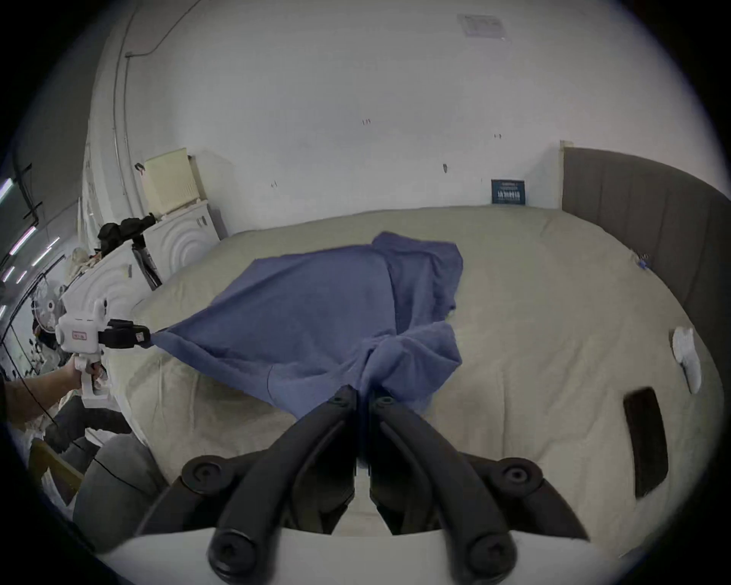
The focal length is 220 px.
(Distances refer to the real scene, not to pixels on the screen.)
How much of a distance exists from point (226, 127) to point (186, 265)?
96.6cm

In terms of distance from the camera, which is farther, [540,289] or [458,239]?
[458,239]

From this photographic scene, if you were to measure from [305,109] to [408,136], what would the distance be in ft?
1.880

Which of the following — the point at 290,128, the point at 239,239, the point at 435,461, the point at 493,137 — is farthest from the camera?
the point at 239,239

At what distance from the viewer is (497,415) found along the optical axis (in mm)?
180

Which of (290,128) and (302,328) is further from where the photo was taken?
(290,128)

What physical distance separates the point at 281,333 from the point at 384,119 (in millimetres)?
1037

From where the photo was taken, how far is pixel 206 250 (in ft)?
4.199

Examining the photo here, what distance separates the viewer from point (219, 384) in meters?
0.272

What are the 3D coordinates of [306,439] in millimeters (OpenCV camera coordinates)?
(-20, 50, 61)

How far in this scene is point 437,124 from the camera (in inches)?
30.08

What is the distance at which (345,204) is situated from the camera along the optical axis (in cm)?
112.6

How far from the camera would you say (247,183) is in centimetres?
120.4

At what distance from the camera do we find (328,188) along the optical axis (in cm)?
109.7

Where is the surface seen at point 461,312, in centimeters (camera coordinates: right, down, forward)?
(15.1, 3.1, 31.9)

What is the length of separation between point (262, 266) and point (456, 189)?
0.918 metres

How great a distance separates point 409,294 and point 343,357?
147 millimetres

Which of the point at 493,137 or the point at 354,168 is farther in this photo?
the point at 354,168

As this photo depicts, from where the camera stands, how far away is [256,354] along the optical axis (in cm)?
30.2

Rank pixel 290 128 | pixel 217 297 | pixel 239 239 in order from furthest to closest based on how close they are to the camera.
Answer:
pixel 239 239 > pixel 290 128 > pixel 217 297

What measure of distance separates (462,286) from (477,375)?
189mm

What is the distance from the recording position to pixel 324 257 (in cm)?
55.2

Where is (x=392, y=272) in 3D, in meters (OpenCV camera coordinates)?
(0.051, -0.040, 0.411)
